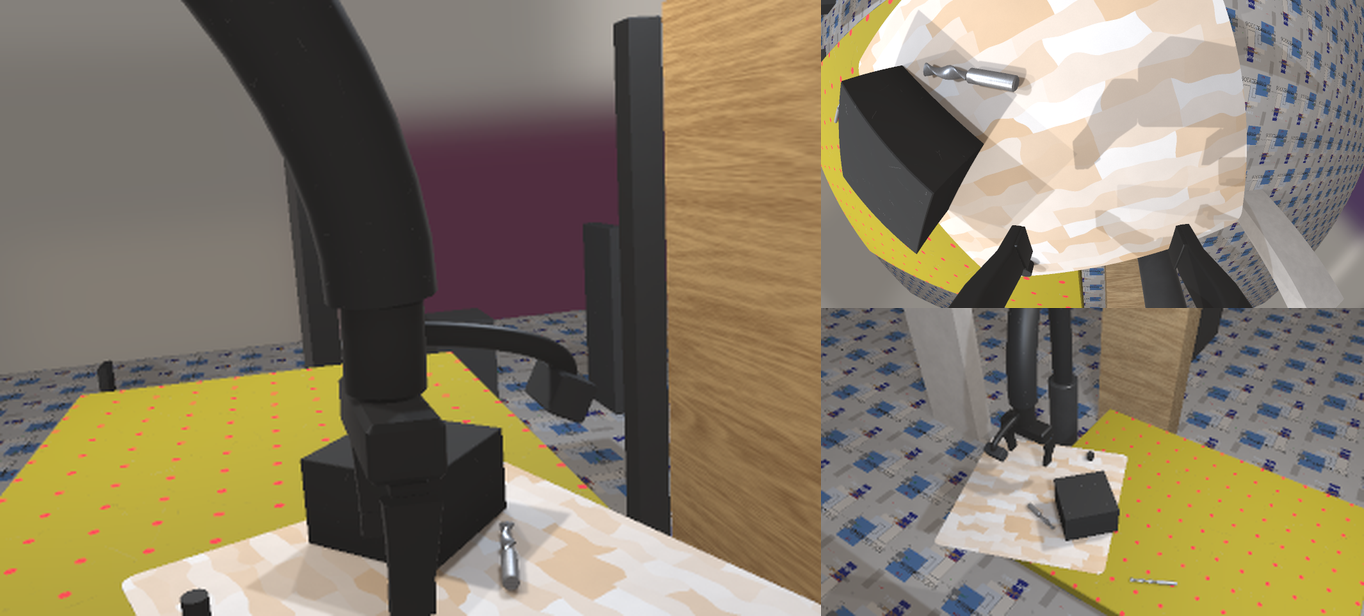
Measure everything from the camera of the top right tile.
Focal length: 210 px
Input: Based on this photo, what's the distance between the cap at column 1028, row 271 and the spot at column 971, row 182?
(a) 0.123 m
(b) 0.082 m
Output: (a)
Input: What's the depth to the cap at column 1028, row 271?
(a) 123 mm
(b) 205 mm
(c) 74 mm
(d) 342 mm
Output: (b)
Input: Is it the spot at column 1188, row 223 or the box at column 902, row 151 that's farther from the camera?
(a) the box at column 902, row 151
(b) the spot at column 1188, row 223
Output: (b)
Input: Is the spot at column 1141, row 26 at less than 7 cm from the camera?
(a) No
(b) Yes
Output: (a)
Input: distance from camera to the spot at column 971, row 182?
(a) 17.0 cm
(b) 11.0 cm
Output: (a)
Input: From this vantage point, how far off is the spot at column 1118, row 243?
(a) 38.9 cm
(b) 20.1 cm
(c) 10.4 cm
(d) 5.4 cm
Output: (b)
